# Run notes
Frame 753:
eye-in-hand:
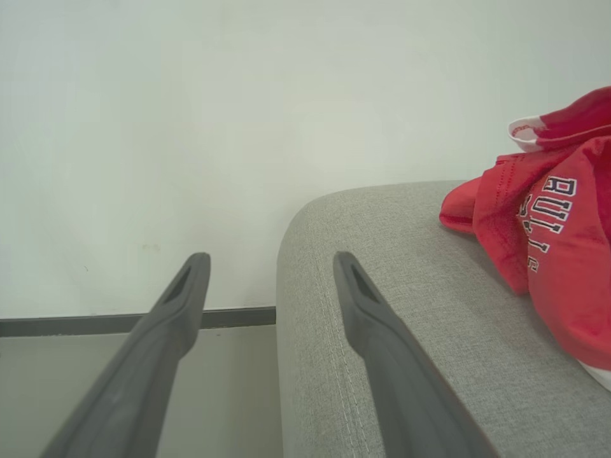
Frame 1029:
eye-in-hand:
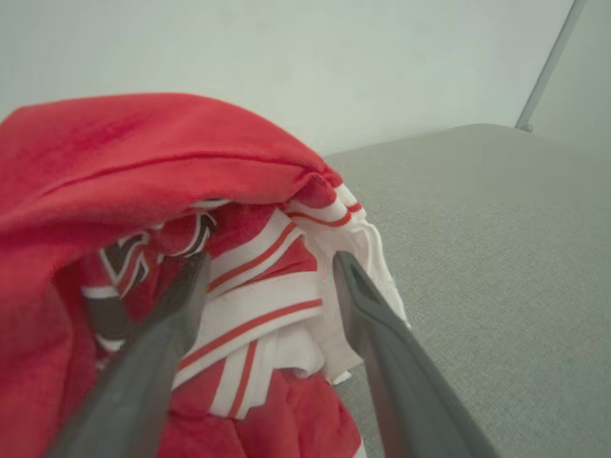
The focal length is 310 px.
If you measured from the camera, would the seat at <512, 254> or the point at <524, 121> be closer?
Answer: seat at <512, 254>
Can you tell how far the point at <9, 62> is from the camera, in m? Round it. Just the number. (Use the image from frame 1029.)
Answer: 0.27
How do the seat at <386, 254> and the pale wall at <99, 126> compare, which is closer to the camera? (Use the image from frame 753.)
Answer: seat
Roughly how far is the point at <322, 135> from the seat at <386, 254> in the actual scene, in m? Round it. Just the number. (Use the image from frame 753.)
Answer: 0.25
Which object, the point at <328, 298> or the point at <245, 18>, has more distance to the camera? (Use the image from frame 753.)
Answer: point at <245, 18>
